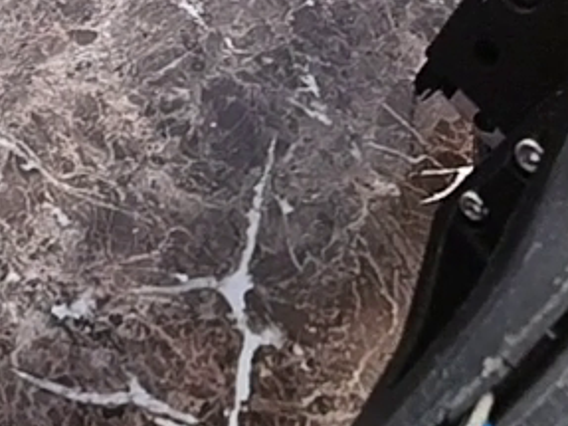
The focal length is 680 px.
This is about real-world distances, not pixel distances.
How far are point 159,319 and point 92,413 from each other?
50mm

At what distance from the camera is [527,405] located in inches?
3.35

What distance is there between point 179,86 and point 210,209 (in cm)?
8.7

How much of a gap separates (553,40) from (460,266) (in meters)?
0.046

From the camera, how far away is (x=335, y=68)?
421mm

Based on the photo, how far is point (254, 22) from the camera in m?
0.425

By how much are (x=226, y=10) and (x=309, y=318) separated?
0.224 metres

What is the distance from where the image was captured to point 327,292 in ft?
0.997

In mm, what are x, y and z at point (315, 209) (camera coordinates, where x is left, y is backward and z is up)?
(-16, -335, 2)

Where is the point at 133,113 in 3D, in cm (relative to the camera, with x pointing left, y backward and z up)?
(7.6, -33.7, 5.1)

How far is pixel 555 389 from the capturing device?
3.35 inches

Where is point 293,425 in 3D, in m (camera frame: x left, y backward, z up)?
(-0.004, -0.256, -0.082)

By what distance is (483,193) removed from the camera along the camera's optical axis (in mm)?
129

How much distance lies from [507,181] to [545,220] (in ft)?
0.117

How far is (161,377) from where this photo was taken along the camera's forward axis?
0.824 feet

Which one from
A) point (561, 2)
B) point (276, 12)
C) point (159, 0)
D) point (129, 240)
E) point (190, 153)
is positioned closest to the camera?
point (561, 2)

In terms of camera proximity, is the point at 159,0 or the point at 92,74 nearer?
the point at 92,74

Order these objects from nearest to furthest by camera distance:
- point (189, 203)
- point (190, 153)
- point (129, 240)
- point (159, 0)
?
point (129, 240)
point (189, 203)
point (190, 153)
point (159, 0)

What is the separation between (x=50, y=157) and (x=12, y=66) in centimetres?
6.9

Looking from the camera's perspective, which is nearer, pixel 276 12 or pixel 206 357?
pixel 206 357

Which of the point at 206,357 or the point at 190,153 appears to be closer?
the point at 206,357

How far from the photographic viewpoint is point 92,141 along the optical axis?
0.316 meters

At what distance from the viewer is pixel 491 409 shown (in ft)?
0.287
